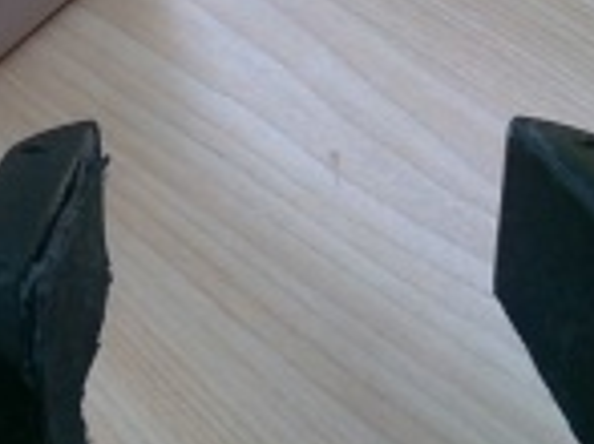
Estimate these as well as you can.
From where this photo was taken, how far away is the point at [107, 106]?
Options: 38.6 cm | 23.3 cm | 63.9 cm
23.3 cm

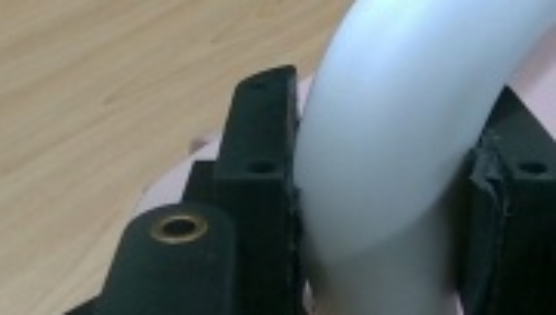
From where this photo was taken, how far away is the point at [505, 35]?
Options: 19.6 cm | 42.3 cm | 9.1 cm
9.1 cm

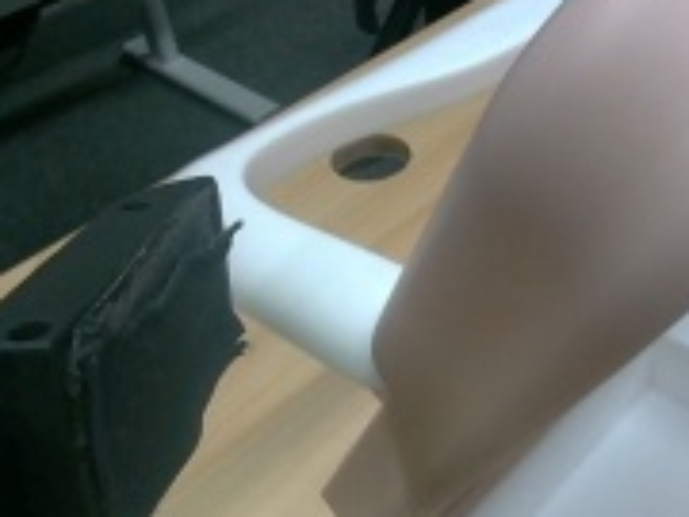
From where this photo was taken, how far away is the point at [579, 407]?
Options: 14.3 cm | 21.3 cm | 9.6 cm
21.3 cm

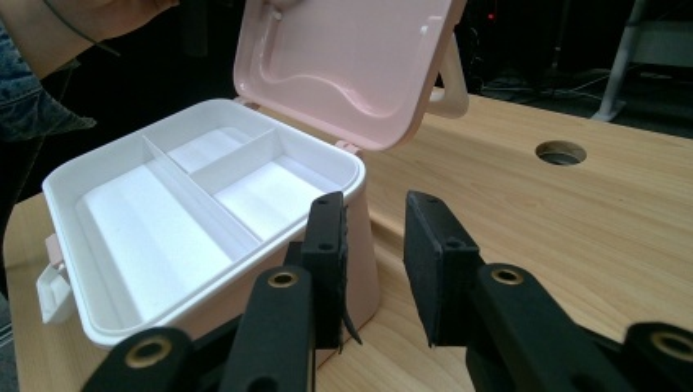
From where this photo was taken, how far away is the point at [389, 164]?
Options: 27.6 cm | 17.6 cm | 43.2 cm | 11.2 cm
43.2 cm

